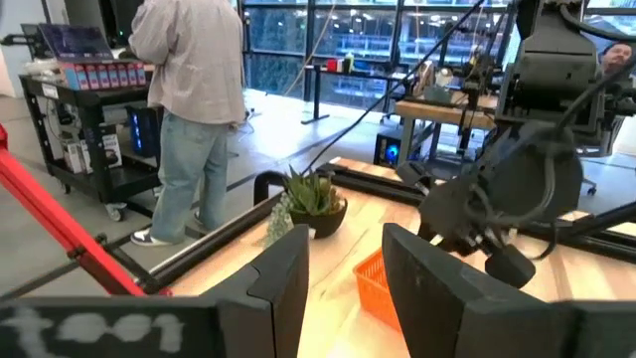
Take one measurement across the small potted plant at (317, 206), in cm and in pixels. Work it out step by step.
True span ≈ 10.0 cm
Edges: (287, 196), (344, 215)
Span in pixels = √((344 - 287)² + (215 - 196)²) = 60 px
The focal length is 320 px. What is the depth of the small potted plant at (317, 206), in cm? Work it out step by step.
Distance from the camera = focal length × true span / span in pixels = 320 × 10.0 / 60 = 53.3 cm
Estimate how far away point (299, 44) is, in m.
4.995
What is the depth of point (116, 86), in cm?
190.4
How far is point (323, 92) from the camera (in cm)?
513.7
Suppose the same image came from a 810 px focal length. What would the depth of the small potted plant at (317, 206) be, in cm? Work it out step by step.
Distance from the camera = focal length × true span / span in pixels = 810 × 10.0 / 60 = 135.0 cm
